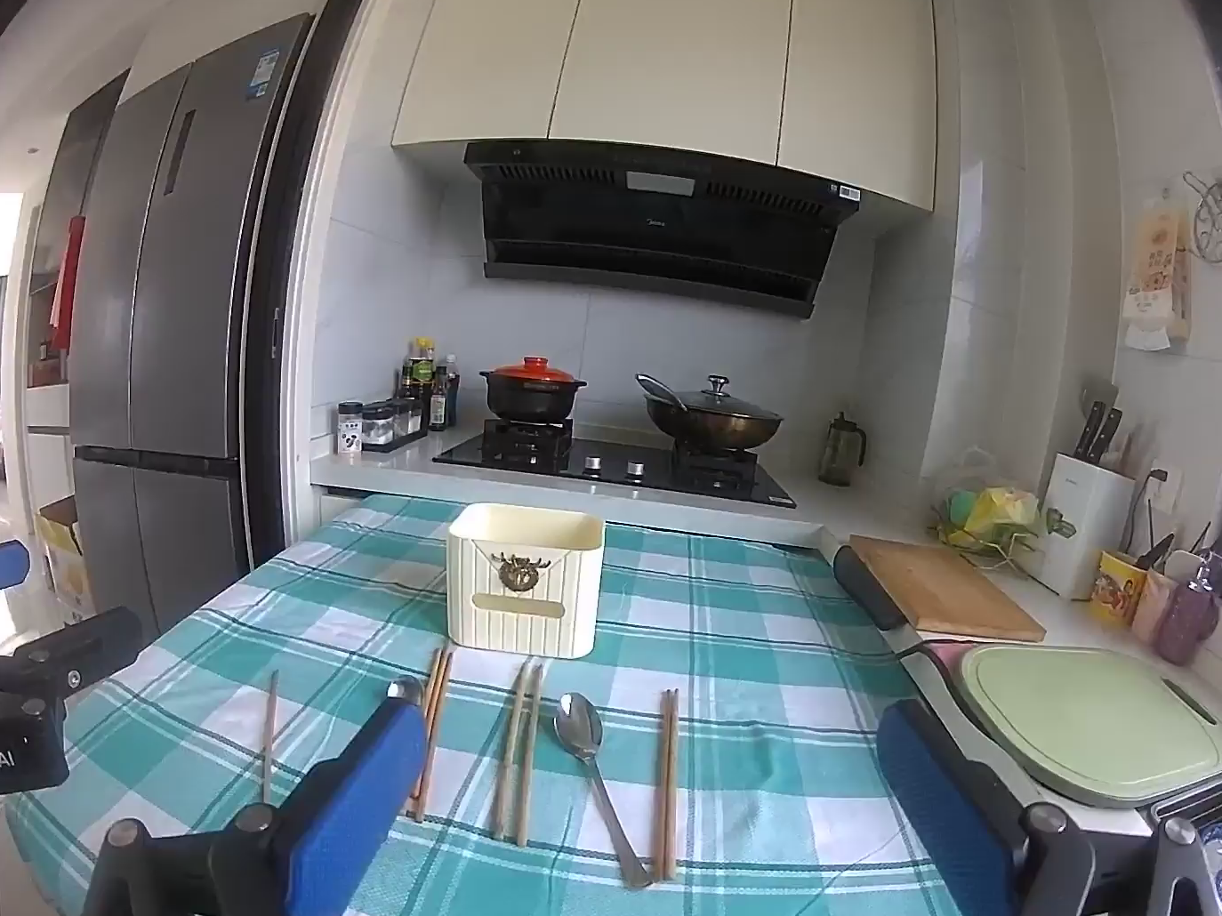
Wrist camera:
To spot the wooden board at pixel <944, 596> near the beginning of an edge-to-edge sweep of the photo, should the sweep begin at the right or left edge?
right
To centre the wooden board at pixel <944, 596> in the photo, should the camera be panned right or left?
right
